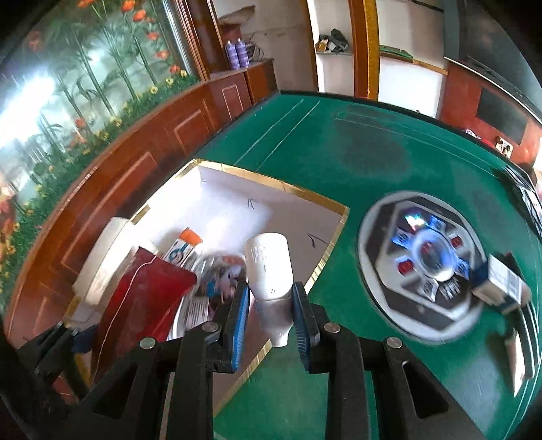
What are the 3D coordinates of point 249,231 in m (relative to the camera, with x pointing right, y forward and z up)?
(-0.020, 0.234, 0.003)

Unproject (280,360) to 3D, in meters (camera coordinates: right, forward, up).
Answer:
(0.011, 0.156, -0.109)

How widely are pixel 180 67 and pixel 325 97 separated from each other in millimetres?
943

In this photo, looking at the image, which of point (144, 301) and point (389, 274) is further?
point (389, 274)

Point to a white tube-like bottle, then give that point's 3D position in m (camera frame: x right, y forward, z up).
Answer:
[269, 274], at (0.001, 0.112, -0.022)

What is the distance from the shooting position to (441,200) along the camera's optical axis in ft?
0.699

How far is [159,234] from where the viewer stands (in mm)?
258

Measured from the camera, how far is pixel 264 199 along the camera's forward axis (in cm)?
25.0

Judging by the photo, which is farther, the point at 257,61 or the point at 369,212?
the point at 257,61

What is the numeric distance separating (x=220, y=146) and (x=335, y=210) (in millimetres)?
269

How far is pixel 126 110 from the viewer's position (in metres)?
0.685

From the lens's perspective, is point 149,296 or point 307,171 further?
point 307,171

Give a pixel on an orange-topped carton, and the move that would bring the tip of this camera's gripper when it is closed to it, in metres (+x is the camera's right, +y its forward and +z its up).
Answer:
(184,245), offset (-0.091, 0.086, 0.024)

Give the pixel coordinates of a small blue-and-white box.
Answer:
(501,287)

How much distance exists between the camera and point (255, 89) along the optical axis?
1.156 m

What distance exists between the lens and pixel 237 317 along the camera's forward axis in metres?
0.083

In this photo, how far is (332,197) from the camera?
0.247 m

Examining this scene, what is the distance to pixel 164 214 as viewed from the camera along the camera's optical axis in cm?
26.3

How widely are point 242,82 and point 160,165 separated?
0.737 meters

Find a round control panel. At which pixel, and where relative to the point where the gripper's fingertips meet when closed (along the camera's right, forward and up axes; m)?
(426,260), offset (0.172, 0.046, 0.007)

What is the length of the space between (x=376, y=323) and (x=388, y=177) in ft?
0.659
